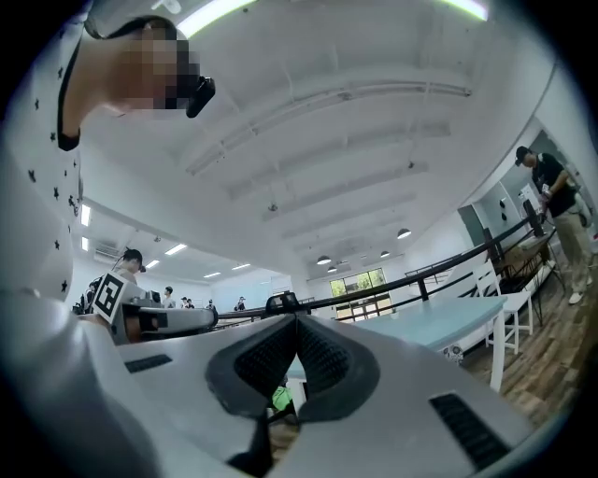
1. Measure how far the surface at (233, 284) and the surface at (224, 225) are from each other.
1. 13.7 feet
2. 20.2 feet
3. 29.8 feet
1. 13.7 feet
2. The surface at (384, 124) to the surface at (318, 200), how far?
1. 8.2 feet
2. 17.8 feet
1. 8.2 feet
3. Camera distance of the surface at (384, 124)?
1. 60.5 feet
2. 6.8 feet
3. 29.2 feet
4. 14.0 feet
2. 6.8 feet
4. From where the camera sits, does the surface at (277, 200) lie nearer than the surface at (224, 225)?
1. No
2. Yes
1. No
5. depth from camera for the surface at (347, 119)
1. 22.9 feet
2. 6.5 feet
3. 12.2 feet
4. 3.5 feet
2. 6.5 feet
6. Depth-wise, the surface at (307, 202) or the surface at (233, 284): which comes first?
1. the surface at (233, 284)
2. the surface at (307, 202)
2. the surface at (307, 202)
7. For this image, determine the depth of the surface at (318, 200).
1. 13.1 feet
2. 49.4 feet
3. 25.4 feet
1. 13.1 feet
